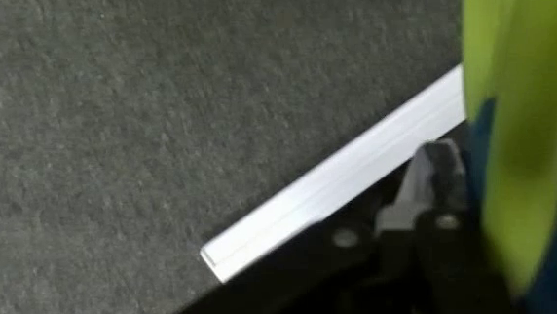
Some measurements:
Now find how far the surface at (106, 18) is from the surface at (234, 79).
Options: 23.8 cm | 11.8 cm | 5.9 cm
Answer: 5.9 cm
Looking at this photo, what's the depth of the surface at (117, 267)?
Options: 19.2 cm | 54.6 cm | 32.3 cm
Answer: 32.3 cm
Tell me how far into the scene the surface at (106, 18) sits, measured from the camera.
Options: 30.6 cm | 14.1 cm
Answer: 30.6 cm
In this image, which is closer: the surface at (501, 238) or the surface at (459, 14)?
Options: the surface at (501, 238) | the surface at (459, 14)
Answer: the surface at (501, 238)
